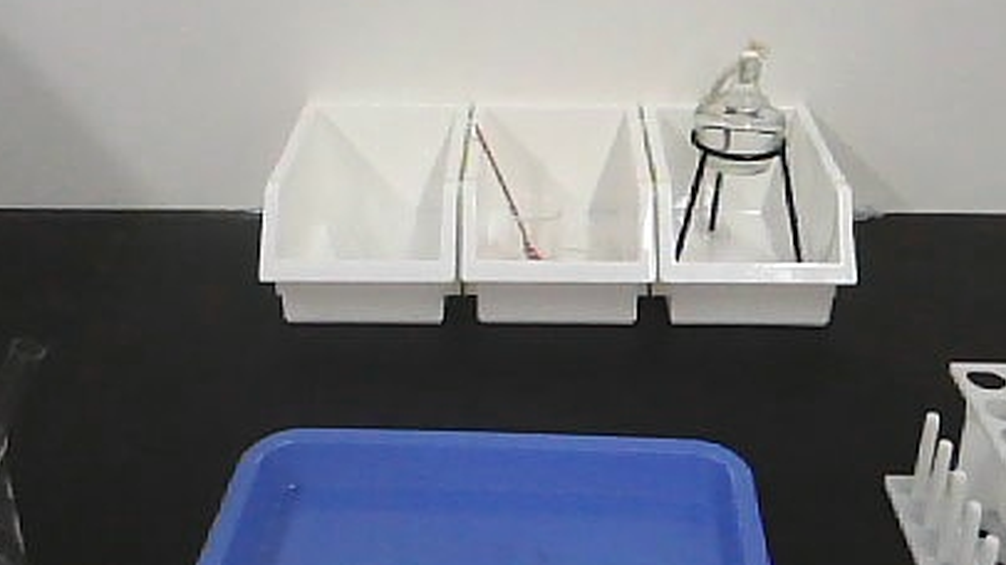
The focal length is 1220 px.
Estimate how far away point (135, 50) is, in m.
1.126
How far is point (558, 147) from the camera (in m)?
1.146
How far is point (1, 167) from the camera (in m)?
1.183
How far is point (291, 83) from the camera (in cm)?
113.4
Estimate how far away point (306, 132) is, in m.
1.126
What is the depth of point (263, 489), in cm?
78.4
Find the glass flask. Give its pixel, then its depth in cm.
(742, 122), 101.8 cm
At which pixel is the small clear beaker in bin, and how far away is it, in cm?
(516, 231), 111.4 cm
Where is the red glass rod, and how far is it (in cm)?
(511, 199), 114.4 cm
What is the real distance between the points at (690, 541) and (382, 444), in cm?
21.0
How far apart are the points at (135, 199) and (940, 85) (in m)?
0.773
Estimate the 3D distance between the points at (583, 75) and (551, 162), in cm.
8.7
